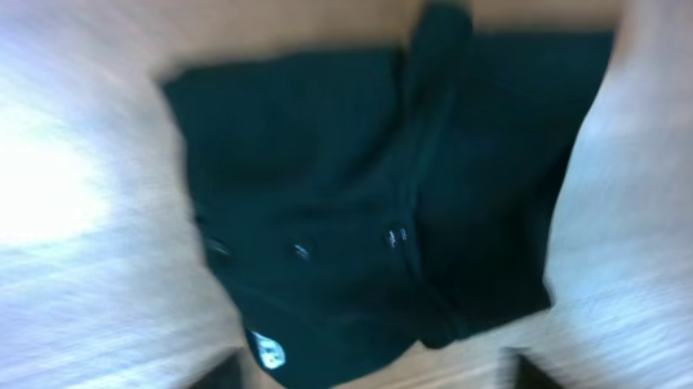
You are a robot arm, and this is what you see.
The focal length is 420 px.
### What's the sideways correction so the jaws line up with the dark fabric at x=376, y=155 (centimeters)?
left 0.3 centimetres

